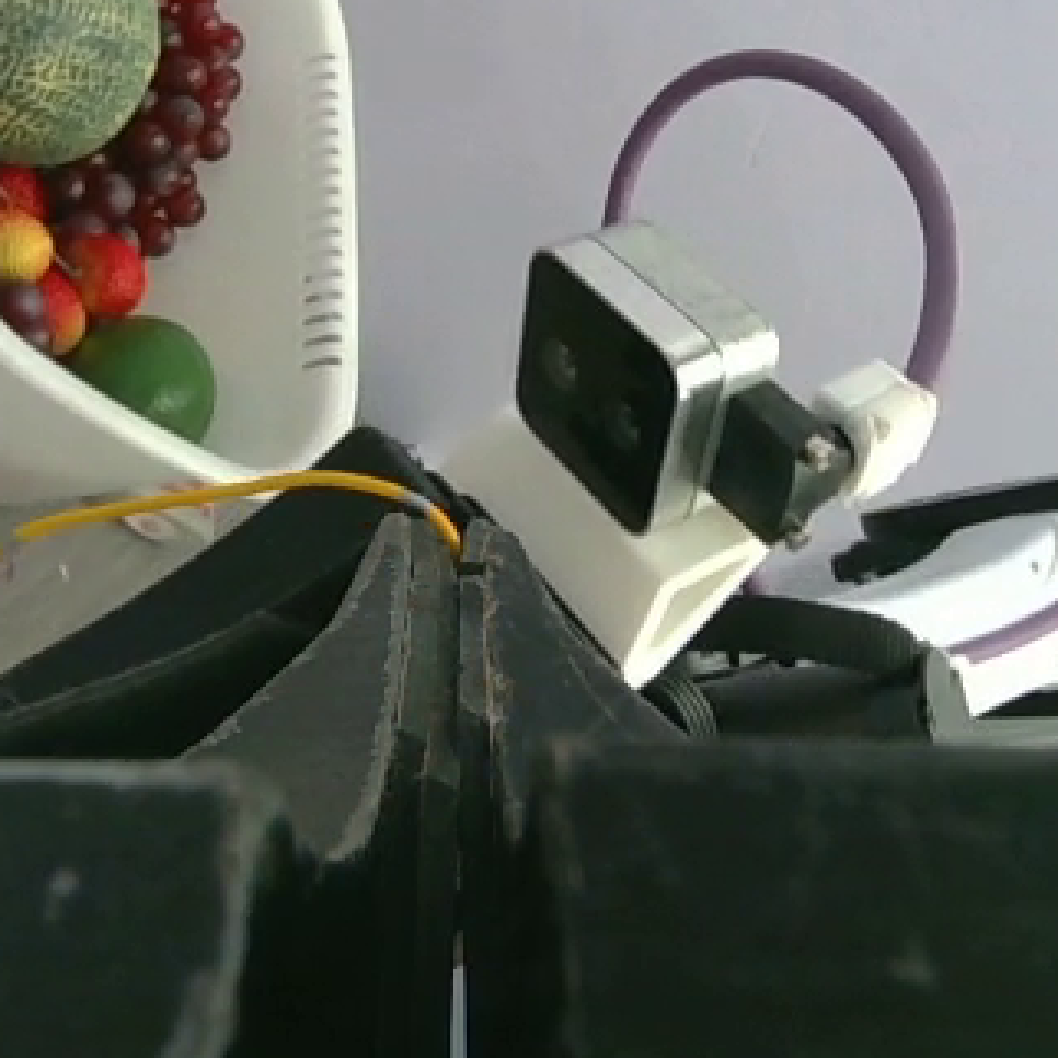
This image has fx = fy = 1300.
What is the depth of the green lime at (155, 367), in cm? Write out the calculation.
Actual size: about 6.0 cm
Opposite edges: (93, 330), (215, 403)
Apparent size = sqrt((215 - 93)^2 + (403 - 330)^2) = 142 px
Distance from the camera = focal length * actual size / apparent size = 1300 * 6.0 / 142 = 54.9 cm
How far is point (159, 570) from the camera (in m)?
0.665
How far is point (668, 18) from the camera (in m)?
0.841
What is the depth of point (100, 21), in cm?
52.2
